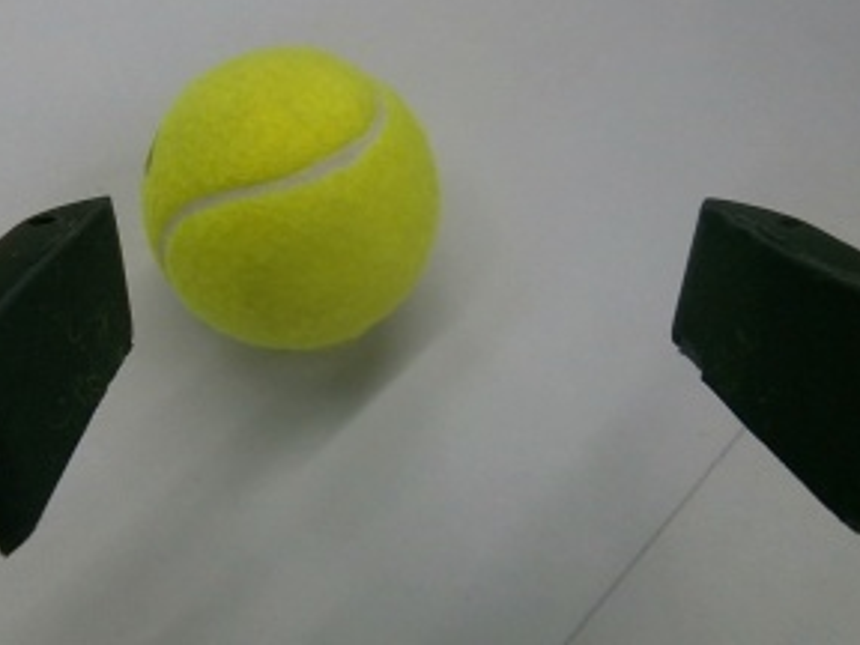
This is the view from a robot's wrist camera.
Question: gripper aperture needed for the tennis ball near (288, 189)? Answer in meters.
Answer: 0.060 m

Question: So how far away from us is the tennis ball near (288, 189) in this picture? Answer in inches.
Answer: 4.6 in

